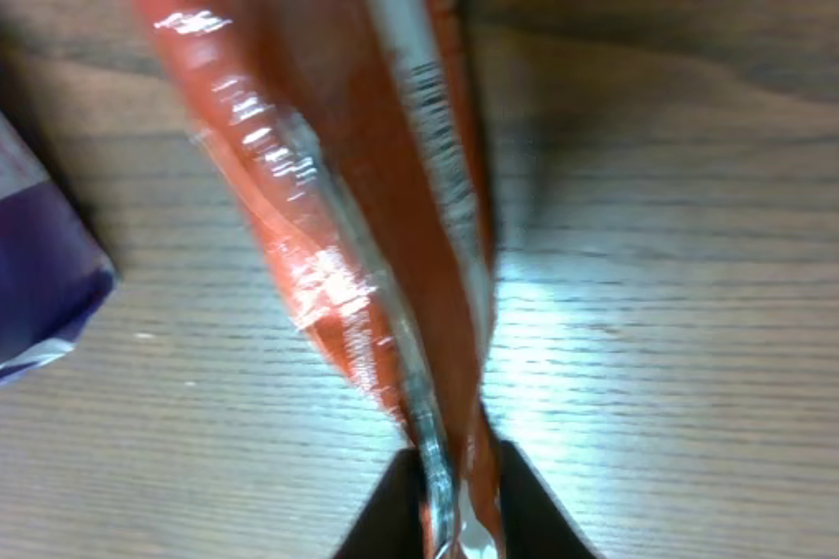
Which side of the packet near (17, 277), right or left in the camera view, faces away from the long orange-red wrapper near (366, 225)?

Left

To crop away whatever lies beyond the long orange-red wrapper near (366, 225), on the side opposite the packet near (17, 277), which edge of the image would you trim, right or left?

Right

